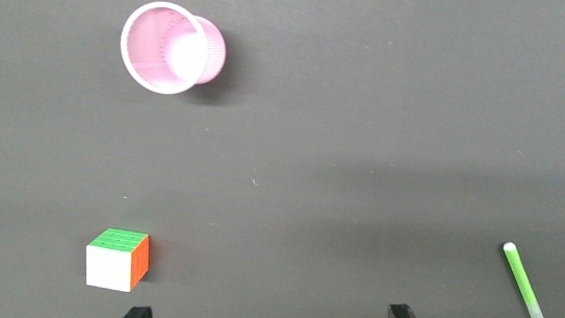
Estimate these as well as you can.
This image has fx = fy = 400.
Question: Width across the colour cube at (118, 259), please. Measure in millimetres.
Answer: Probably around 86 mm.

Question: Guess how far the colour cube at (118, 259) is from the lens. Measure in millimetres.
Answer: Around 530 mm.

Question: How far does the camera sit from the pale pink cup at (174, 46)? Measure in millimetres.
Answer: The depth is 488 mm.

